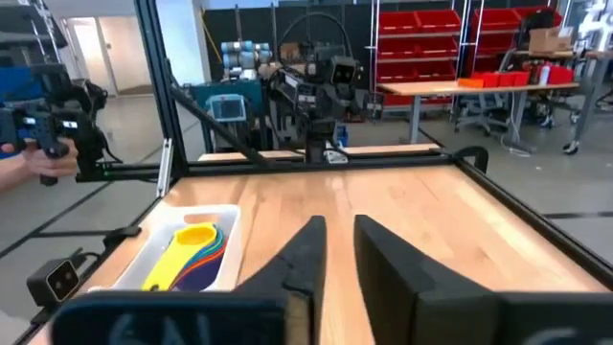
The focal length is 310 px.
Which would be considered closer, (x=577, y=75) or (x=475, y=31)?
(x=577, y=75)

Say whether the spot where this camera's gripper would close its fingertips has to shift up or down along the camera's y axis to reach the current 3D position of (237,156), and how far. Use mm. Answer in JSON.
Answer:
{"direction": "up", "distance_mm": 64}

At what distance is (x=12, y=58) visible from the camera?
2.553m

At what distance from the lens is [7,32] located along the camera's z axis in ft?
8.020

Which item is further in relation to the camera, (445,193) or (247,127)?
(247,127)

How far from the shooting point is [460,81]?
2.978 meters

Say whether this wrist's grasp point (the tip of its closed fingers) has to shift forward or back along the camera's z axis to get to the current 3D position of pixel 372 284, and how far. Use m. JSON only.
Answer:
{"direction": "back", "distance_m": 0.027}

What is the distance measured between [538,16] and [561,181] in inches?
69.65

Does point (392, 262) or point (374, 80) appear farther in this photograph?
point (374, 80)

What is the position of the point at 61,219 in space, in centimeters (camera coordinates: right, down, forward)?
(-183.4, 35.1, 228.6)

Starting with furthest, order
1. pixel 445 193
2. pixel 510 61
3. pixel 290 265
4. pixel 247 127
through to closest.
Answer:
pixel 510 61
pixel 247 127
pixel 445 193
pixel 290 265

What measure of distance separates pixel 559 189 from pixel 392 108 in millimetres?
1859

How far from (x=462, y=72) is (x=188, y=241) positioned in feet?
12.555

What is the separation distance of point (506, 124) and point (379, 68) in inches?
58.25

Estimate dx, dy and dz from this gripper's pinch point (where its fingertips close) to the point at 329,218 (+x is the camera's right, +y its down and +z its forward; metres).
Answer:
(0.031, 0.067, 0.481)

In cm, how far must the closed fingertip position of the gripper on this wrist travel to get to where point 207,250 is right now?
33.1

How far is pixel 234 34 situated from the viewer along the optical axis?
10.705ft

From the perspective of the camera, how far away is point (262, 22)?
321.6 cm

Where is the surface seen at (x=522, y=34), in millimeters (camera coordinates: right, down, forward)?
(2186, -1400, 3103)

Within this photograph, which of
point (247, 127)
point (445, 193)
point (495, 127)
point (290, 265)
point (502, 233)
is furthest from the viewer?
point (495, 127)

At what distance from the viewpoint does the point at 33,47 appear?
2.618 m

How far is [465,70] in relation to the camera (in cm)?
347.6

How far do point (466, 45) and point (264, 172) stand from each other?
11.397ft

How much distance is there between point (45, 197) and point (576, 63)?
4.838 meters

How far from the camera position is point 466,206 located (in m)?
0.605

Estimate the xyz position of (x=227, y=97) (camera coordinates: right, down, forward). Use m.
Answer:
(-0.592, -0.563, 2.296)

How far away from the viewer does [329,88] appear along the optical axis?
604 mm
